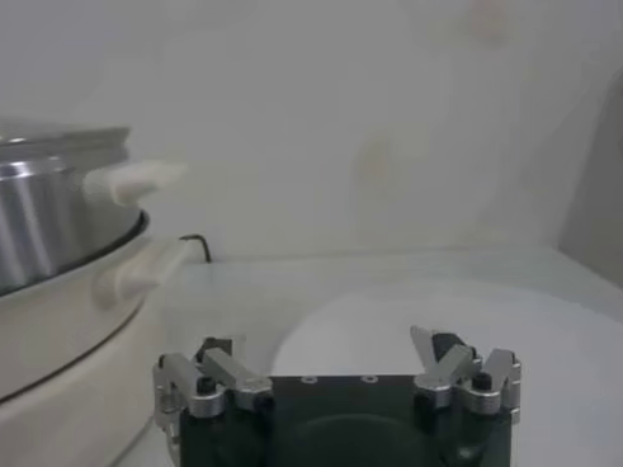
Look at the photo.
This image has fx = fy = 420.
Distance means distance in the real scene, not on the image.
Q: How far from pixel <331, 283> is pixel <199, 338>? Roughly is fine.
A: The distance is about 19 cm.
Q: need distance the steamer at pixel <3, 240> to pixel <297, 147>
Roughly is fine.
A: My estimate is 45 cm.
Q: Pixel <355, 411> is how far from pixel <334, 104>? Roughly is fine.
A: Close to 51 cm.
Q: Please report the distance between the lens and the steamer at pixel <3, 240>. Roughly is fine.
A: It's about 20 cm away.
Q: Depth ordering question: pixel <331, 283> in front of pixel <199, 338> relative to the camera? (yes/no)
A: no
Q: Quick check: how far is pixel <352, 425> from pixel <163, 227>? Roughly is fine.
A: It's about 58 cm.
